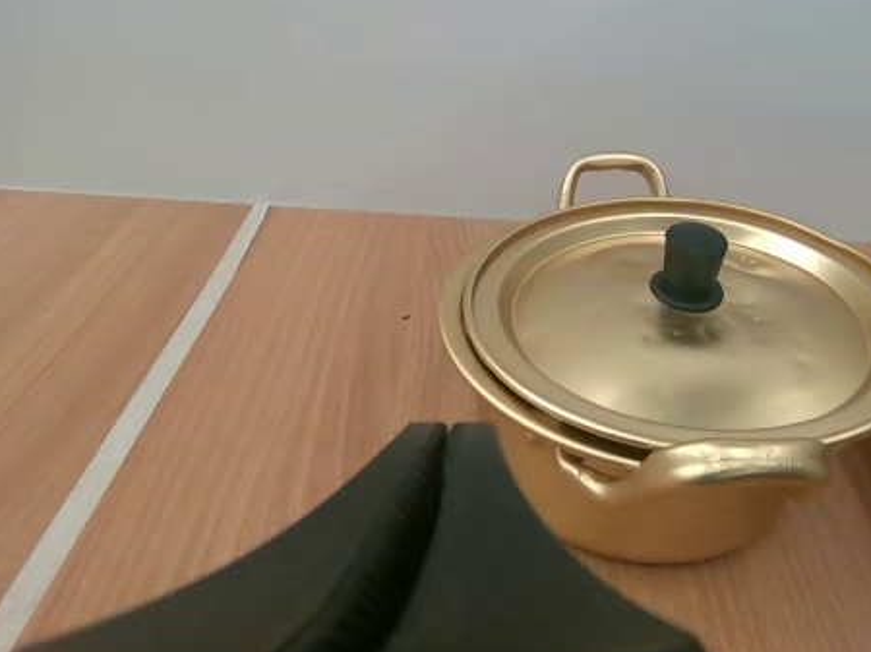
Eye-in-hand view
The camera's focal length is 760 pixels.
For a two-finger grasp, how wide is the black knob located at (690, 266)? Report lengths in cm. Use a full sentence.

A grasp on the black knob located at (690, 266) requires a jaw opening of about 2 centimetres.

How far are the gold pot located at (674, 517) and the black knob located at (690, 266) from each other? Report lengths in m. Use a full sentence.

Between the gold pot located at (674, 517) and the black knob located at (690, 266), the distance is 0.09 metres.

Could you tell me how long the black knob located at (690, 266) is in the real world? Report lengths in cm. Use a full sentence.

Tip to tip, the black knob located at (690, 266) measures about 3 centimetres.

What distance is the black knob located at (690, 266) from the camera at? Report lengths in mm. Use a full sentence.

In this image, the depth of the black knob located at (690, 266) is roughly 267 millimetres.

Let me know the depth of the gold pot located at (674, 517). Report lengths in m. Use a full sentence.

The distance from the camera to the gold pot located at (674, 517) is 0.24 metres.

